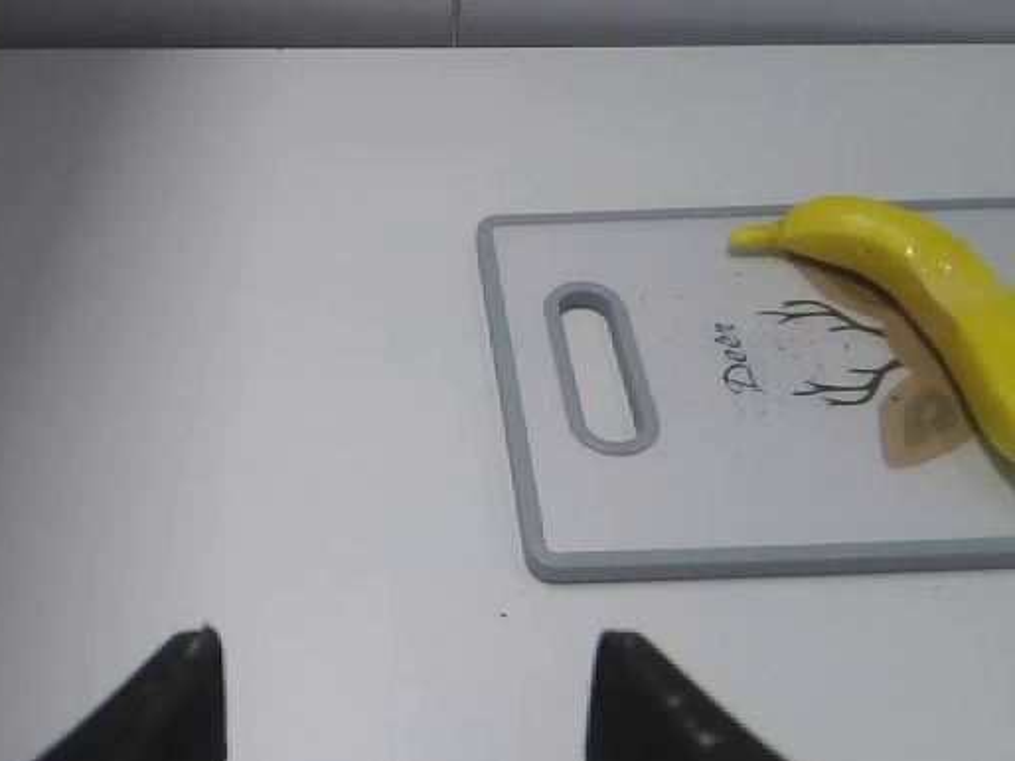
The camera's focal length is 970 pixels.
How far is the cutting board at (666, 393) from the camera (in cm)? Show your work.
Actual size ≈ 20.5 cm
Edges: (503, 399), (951, 385)
Apparent size = √((951 - 503)² + (399 - 385)²) = 448 px
Depth = focal length × actual size / apparent size = 970 × 20.5 / 448 = 44.4 cm
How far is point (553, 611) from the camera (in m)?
0.384
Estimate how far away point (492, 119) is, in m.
0.603
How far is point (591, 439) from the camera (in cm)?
43.1
